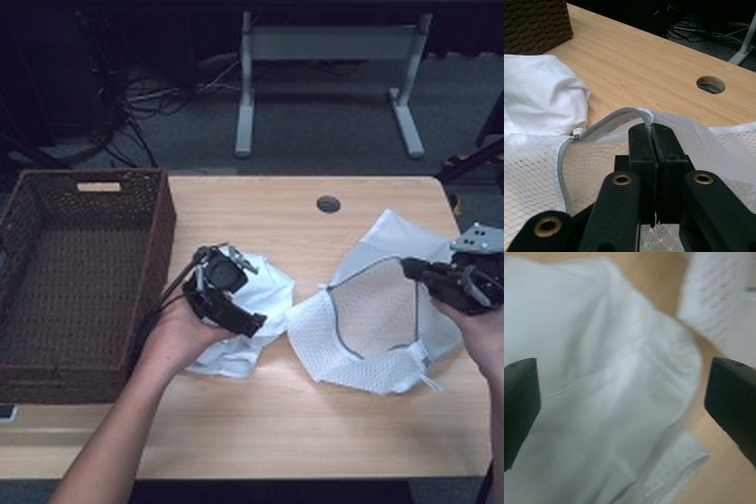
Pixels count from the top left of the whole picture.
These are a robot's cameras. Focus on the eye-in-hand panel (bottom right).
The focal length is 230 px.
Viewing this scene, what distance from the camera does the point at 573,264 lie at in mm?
213

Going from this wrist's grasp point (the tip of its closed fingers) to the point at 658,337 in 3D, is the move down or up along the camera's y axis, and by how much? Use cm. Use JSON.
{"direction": "up", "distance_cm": 3.1}

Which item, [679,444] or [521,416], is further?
[679,444]

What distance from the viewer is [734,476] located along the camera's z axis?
18.0cm

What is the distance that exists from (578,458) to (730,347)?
0.155 meters

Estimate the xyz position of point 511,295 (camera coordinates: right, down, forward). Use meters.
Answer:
(-0.109, -0.076, 0.200)

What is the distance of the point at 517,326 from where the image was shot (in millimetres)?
193

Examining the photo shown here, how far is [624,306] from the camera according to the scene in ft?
0.679

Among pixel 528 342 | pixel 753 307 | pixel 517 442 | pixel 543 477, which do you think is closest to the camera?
pixel 517 442

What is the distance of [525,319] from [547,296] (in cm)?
3.0

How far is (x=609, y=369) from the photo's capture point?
0.629 feet

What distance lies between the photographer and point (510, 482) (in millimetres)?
163

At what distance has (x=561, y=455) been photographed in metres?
0.171

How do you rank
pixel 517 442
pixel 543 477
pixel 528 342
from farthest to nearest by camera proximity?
pixel 528 342, pixel 543 477, pixel 517 442

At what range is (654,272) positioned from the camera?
0.217 m

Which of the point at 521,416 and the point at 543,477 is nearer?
the point at 521,416

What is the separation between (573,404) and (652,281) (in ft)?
0.438

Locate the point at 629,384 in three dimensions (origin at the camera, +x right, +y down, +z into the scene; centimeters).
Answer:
(-0.1, 0.6, 19.0)

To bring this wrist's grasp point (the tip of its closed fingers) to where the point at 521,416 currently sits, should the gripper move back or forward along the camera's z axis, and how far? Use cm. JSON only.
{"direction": "back", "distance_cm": 2.3}

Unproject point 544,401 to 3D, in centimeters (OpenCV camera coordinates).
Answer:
(-7.0, 1.9, 18.0)

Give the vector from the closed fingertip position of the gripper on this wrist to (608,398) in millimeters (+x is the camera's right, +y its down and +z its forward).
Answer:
(-12, 21, 78)

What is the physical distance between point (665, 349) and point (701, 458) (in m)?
0.092

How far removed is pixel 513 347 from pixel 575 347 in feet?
0.180

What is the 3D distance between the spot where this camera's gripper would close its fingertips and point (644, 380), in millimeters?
86

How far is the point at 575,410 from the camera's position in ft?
0.593

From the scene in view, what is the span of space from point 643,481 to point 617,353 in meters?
0.104
